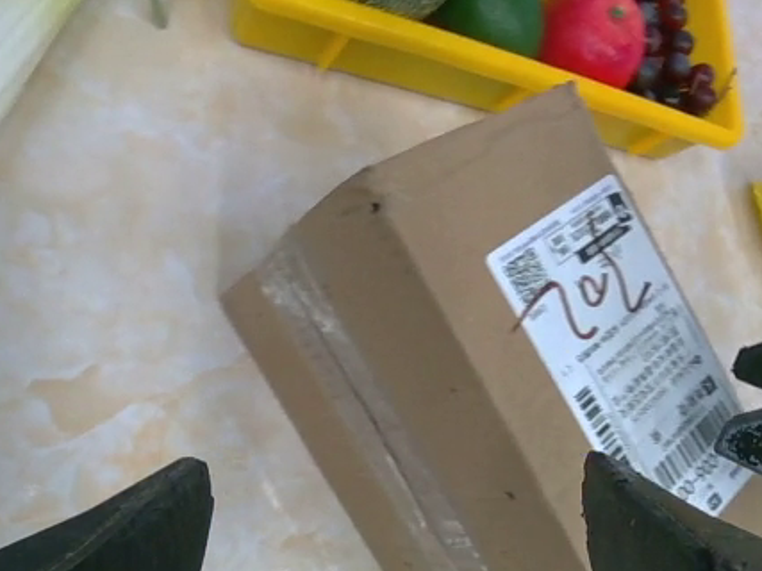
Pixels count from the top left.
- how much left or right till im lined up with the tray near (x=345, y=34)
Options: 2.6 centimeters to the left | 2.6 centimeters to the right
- 2.6 centimeters to the left
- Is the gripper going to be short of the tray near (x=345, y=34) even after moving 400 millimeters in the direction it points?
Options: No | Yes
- No
